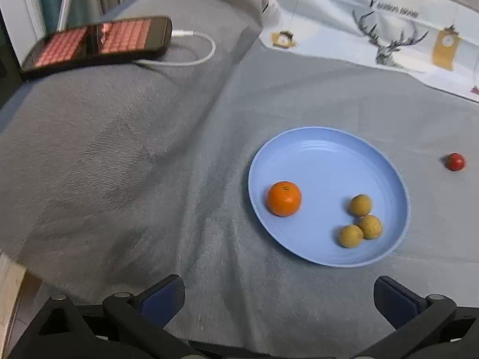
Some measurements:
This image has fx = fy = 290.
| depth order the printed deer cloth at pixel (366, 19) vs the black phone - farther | The printed deer cloth |
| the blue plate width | 196 mm |
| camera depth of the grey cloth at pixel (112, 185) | 188 mm |
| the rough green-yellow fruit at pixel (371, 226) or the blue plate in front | The rough green-yellow fruit |
